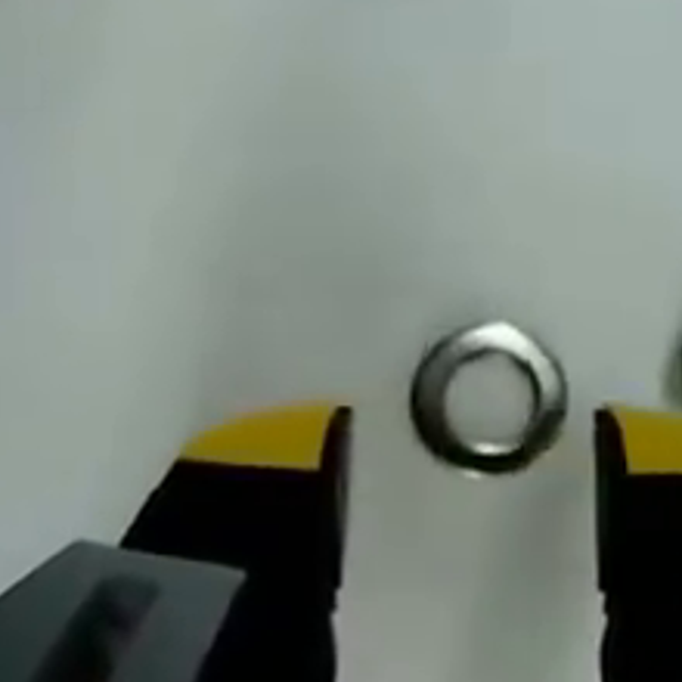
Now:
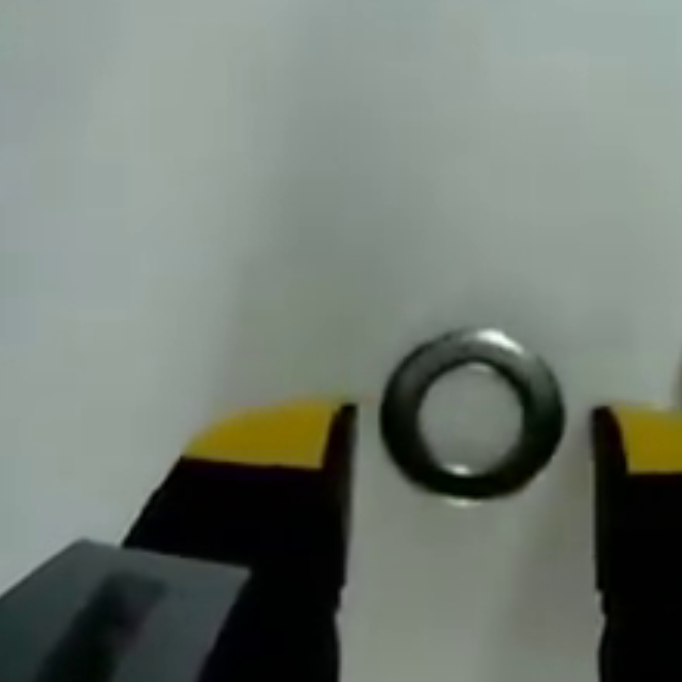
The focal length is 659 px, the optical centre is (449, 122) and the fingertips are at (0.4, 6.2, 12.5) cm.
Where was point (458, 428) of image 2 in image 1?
[477, 409]
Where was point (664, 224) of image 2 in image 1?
[652, 234]
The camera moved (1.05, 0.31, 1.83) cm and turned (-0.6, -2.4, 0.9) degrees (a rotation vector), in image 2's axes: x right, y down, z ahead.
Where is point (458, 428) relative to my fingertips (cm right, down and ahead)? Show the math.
In image 1: (477, 409)
Lens distortion: noticeable, but triangulation still works here
Corrected for the turn = (477, 409) rotated by (0.6, 2.4, -0.9) degrees = (509, 401)
Disparity in x = 509 − 458 = 51 px
Pixels from centre = 509 − 449 = 60 px
Depth = (focal length × move right − pixels from centre × move ahead) ÷ disparity = (659 × 1.05 − 60 × 1.83) ÷ 51 = (691.95 − 109.8) ÷ 51 = 582.15 ÷ 51 = 11.4 cm
Right of the camera ≈ 0.2 cm
Down from the camera ≈ 5.7 cm
Offset = (right, down, depth) − fingertips = (0.2, 5.7, 11.4) − (0.4, 6.2, 12.5) = (-0.2, -0.5, -1.1) cm
If I closed now, would that point be between the fingertips? yes
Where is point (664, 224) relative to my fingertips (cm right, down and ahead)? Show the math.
In image 1: (652, 234)
Lens distortion: small
Corrected for the turn = (652, 234) rotated by (0.6, 2.4, -0.9) degrees = (684, 225)
Disparity in x = 684 − 664 = 20 px
Pixels from centre = 684 − 449 = 235 px
Depth = (focal length × move right − pixels from centre × move ahead) ÷ disparity = (659 × 1.05 − 235 × 1.83) ÷ 20 = (691.95 − 430.05) ÷ 20 = 261.9 ÷ 20 = 13.1 cm
Right of the camera ≈ 4.5 cm
Down from the camera ≈ 2.1 cm
Offset = (right, down, depth) − fingertips = (4.5, 2.1, 13.1) − (0.4, 6.2, 12.5) = (4.1, -4.1, 0.6) cm
If I closed now, would that point be between the fingertips? no
